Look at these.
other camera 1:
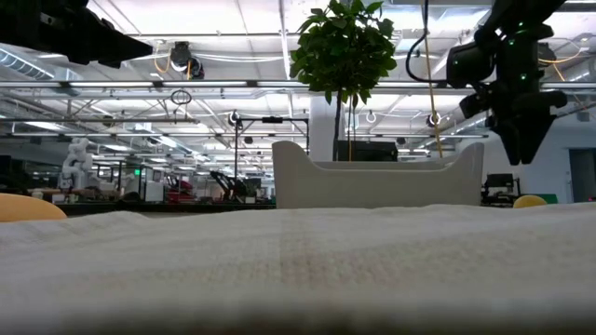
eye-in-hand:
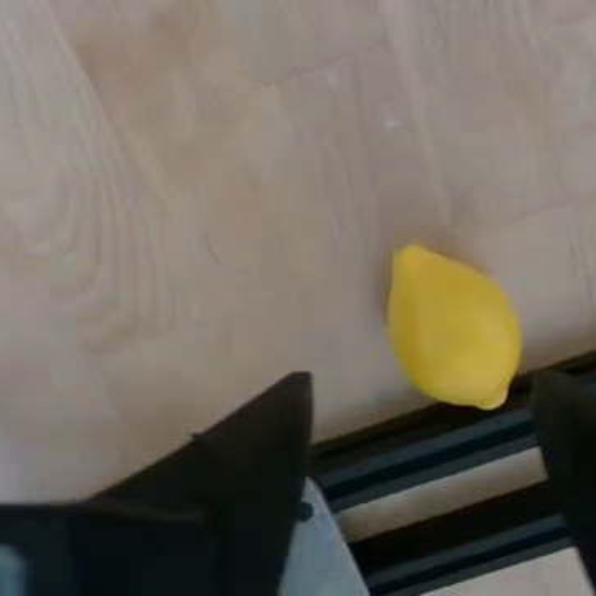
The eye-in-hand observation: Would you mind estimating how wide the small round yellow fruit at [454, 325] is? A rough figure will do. 4 cm.
